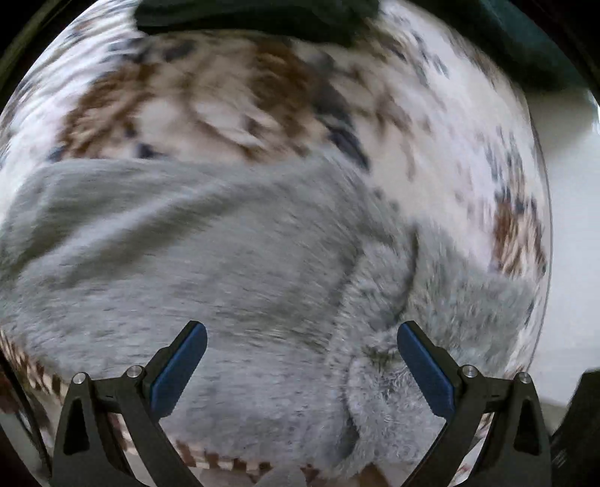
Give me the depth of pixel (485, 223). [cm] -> ~24.2 cm.
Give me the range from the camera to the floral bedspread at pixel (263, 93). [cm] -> ~17.8 cm.
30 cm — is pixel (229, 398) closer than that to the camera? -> Yep.
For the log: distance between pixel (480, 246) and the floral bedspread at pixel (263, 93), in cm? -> ~31.4 cm.
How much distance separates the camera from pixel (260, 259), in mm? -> ~176 mm.
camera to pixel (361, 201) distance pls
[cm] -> ~19.7 cm.
